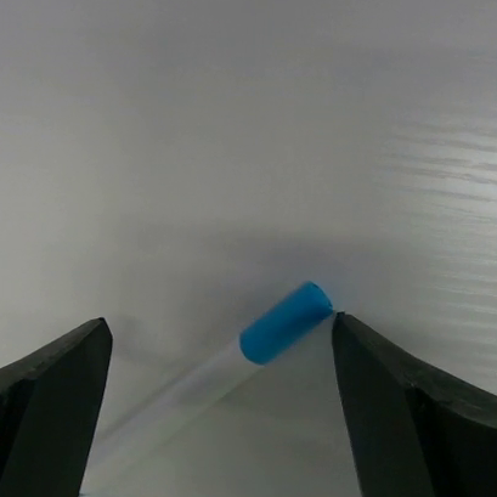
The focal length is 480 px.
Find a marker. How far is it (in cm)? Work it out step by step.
Position in the image: (191, 394)
Edge pixels: (191, 370), (214, 401)
Apparent size = √((214 − 191)² + (401 − 370)²) = 39 px
True size ≈ 1.3 cm
Depth = focal length × true size ÷ apparent size = 480 × 1.3 ÷ 39 = 16.0 cm
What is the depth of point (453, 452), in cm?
6.8
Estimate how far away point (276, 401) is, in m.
0.158
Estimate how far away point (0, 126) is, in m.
0.190
